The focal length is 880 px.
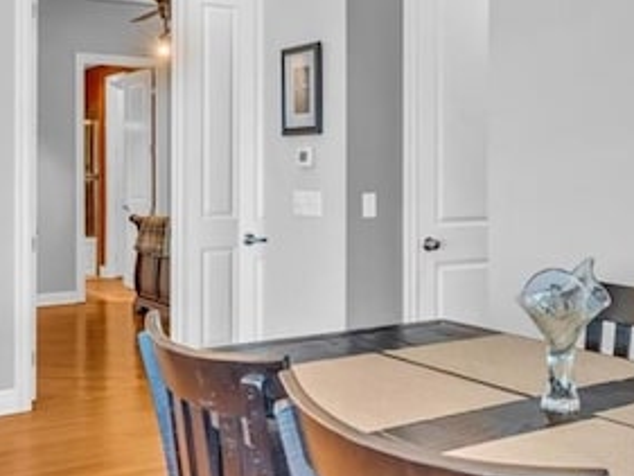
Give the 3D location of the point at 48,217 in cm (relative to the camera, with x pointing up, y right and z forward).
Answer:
(20, -233, 823)

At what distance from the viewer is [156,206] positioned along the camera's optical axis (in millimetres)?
8585

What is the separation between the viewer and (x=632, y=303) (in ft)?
6.65

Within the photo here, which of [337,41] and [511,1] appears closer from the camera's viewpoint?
[511,1]

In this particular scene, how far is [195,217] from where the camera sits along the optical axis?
5072mm

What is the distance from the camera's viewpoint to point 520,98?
2796 mm

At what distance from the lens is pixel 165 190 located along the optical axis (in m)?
8.38

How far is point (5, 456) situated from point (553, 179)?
262 centimetres

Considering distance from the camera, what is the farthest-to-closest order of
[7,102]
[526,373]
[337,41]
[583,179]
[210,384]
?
[7,102] > [337,41] > [583,179] > [526,373] > [210,384]

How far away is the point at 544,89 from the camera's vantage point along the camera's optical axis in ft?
8.82

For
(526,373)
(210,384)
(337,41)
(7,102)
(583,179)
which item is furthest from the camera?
(7,102)

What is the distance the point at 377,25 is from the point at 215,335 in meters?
2.27

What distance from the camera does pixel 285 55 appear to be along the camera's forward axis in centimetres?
403

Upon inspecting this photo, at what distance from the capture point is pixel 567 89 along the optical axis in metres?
2.60

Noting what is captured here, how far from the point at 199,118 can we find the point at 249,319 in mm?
1161

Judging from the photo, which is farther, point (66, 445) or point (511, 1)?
point (66, 445)

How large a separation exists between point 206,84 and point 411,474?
4.42 meters

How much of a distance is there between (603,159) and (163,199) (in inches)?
251

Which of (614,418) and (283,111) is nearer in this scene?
(614,418)

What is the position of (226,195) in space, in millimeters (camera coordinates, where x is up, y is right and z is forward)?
(253, -503, 5181)

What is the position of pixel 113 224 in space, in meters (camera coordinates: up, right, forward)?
(0.17, -2.17, 10.02)

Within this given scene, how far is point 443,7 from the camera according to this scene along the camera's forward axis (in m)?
3.83

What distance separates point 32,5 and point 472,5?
222 centimetres
